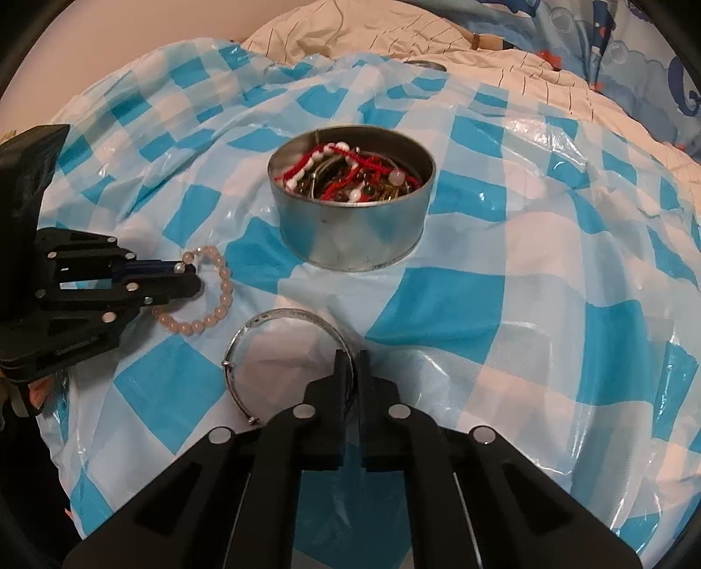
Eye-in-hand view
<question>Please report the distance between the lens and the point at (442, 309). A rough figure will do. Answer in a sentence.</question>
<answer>Judging by eye, the point at (442, 309) is 12 cm from the camera.</answer>
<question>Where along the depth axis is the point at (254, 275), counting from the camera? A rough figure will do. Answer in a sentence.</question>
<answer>Seen from the camera, the point at (254, 275) lies at a depth of 15 cm.</answer>
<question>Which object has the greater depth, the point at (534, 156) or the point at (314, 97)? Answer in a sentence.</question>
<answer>Ranking the point at (534, 156) and the point at (314, 97) by depth, the farther comes out as the point at (314, 97).</answer>
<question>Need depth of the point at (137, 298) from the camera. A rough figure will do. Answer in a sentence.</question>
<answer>The point at (137, 298) sits 12 cm from the camera.</answer>
